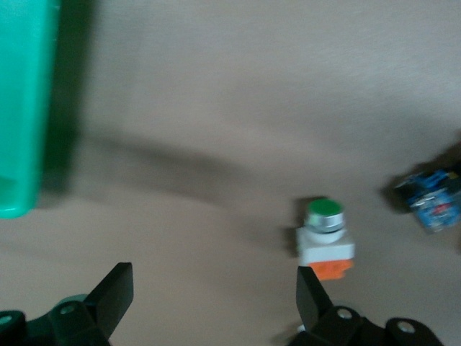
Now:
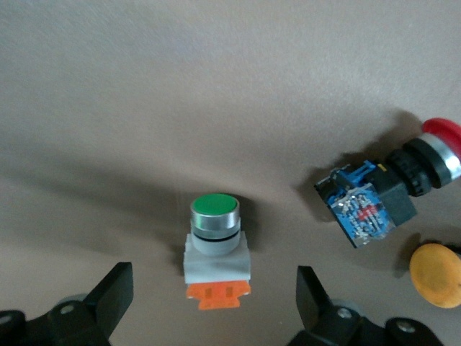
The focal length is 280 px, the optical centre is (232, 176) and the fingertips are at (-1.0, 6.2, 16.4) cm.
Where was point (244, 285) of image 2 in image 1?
[346, 262]
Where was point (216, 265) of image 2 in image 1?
[327, 249]
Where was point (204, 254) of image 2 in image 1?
[318, 242]
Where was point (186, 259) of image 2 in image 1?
[305, 245]
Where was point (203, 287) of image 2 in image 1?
[318, 265]
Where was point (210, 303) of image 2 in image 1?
[323, 275]
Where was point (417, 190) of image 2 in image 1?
out of view
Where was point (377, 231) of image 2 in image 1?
[448, 221]
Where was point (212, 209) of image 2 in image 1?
[325, 212]
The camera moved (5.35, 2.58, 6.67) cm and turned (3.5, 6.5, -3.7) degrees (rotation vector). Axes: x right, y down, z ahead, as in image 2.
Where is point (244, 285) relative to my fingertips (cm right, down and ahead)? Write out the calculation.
In image 1: (346, 262)
Lens distortion: small
Corrected for the turn = (346, 262) rotated by (-3.5, -6.5, 3.7) degrees = (306, 284)
Parallax in x = 306 - 244 = 62 px
Pixels from centre = 306 - 232 = 74 px
Depth = (focal length * move right - pixels from centre * move ahead) / parallax = (280 * 5.35 - 74 * 6.67) / 62 = (1498 - 493.58) / 62 = 1004.42 / 62 = 16.2 cm
Right of the camera = (x - centre x) * depth / focal length = (244 - 232) * 16.2 / 280 = 0.7 cm
Down from the camera = (y - centre y) * depth / focal length = (285 - 176) * 16.2 / 280 = 6.3 cm
From the fingertips = (right, down, depth) - fingertips = (0.7, 6.3, 16.2) - (-1.0, 6.2, 16.4) = (1.7, 0.1, -0.2) cm
Between the fingers? yes
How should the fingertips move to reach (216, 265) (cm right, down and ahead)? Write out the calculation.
In image 1: (327, 249)
Lens distortion: small
Corrected for the turn = (327, 249) rotated by (-3.5, -6.5, 3.7) degrees = (289, 270)
Parallax in x = 289 - 216 = 73 px
Pixels from centre = 289 - 232 = 57 px
Depth = (focal length * move right - pixels from centre * move ahead) / parallax = (280 * 5.35 - 57 * 6.67) / 73 = (1498 - 380.19) / 73 = 1117.81 / 73 = 15.3 cm
Right of the camera = (x - centre x) * depth / focal length = (216 - 232) * 15.3 / 280 = -0.9 cm
Down from the camera = (y - centre y) * depth / focal length = (265 - 176) * 15.3 / 280 = 4.9 cm
From the fingertips = (right, down, depth) - fingertips = (-0.9, 4.9, 15.3) - (-1.0, 6.2, 16.4) = (0.1, -1.3, -1.1) cm
Between the fingers? maybe
